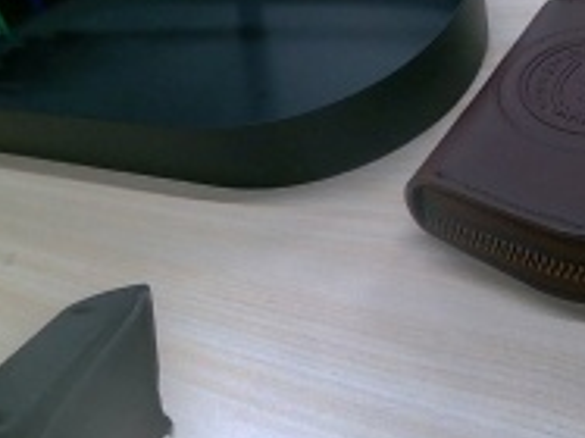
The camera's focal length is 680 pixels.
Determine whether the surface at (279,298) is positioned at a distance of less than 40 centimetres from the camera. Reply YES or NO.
YES.
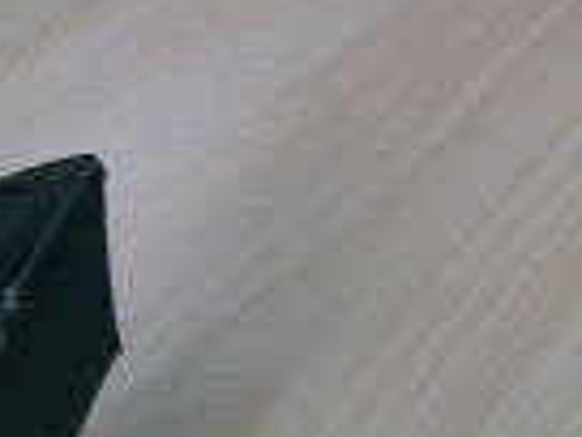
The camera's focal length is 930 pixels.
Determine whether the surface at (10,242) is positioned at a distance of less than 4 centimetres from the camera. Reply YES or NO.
NO.
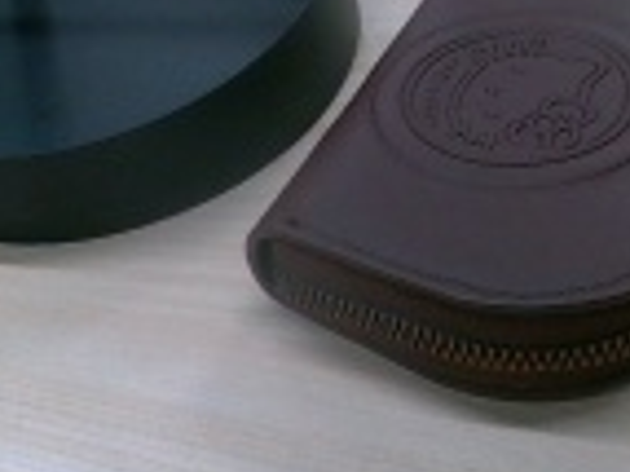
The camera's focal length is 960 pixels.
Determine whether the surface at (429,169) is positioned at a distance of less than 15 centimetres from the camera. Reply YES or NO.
NO.
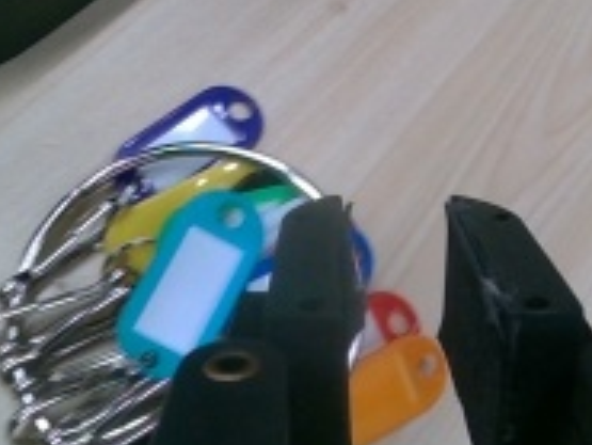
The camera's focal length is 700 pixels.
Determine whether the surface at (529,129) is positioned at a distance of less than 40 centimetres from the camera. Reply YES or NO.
YES.
